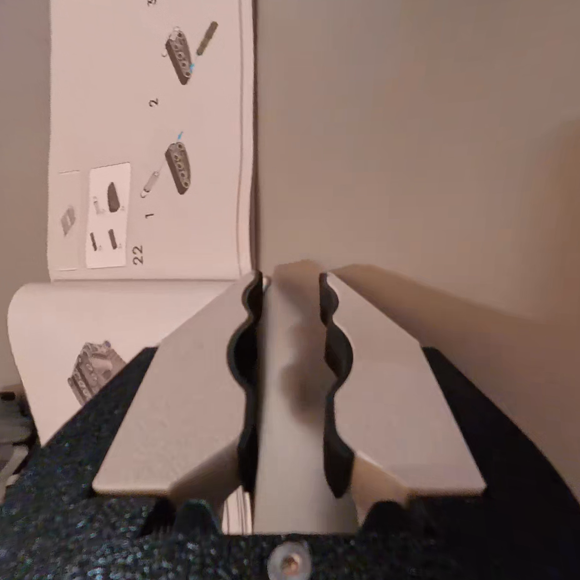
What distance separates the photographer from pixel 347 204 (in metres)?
0.154

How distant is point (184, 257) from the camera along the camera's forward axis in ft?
0.576

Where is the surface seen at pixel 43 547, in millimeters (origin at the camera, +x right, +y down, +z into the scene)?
(-37, 39, 53)

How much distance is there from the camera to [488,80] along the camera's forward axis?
13.8 cm

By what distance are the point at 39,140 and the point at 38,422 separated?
0.161 m

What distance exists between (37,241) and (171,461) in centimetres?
20.7

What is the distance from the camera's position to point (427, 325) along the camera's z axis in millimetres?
139

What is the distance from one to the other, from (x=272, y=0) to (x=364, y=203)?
102 mm

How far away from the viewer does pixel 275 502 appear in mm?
156

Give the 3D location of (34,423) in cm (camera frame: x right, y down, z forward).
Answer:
(-14.7, 7.8, 20.8)

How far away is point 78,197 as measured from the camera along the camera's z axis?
0.674 feet

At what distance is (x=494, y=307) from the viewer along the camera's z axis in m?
0.131

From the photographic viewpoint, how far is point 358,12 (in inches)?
6.17

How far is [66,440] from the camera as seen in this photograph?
0.070 m

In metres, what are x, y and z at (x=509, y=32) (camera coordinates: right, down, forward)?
(0.078, -0.090, 0.136)
